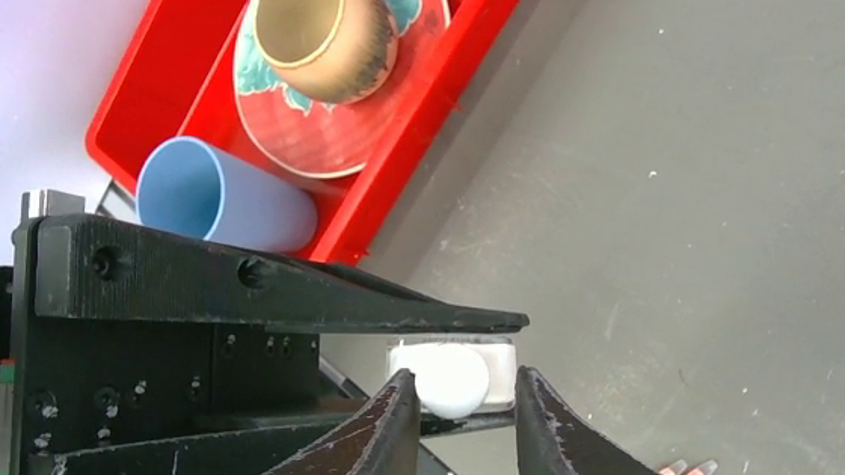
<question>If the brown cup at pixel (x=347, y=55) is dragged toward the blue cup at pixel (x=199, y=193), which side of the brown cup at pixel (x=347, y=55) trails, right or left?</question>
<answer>Right</answer>
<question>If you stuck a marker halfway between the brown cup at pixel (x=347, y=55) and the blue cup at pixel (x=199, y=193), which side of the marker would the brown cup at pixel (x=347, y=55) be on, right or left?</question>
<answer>Right</answer>
